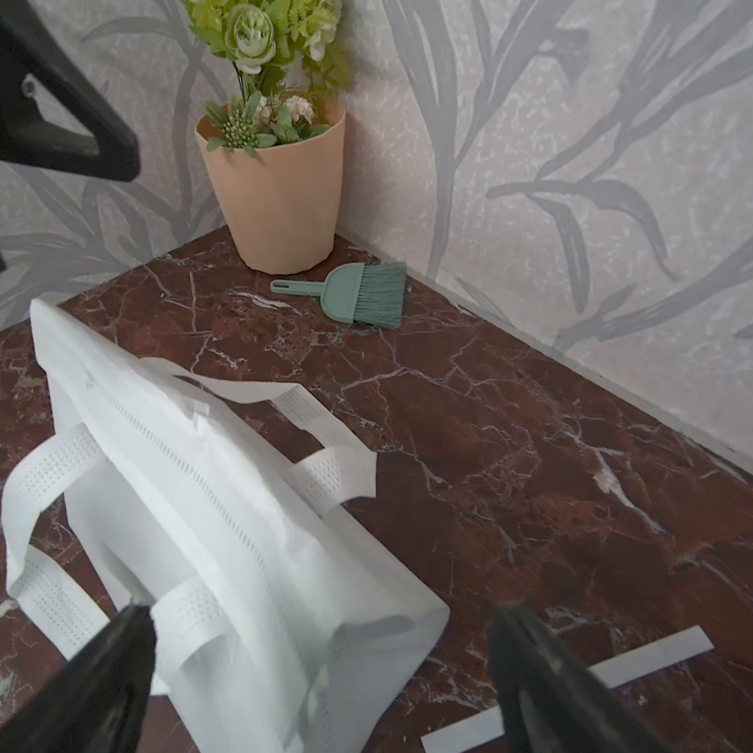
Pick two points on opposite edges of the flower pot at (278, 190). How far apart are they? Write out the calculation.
True size ≈ 16.9 cm
Opposite edges: (217, 198), (341, 185)
Size in the image = sqrt((341 - 217)^2 + (198 - 185)^2) = 125 px
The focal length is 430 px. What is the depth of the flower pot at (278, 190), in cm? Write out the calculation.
Depth = focal length * true size / size in the image = 430 * 16.9 / 125 = 58.1 cm
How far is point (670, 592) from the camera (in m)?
0.342
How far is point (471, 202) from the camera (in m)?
0.541
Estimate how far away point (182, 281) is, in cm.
65.9
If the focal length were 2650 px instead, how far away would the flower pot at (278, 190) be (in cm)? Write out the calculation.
Depth = focal length * true size / size in the image = 2650 * 16.9 / 125 = 358.3 cm
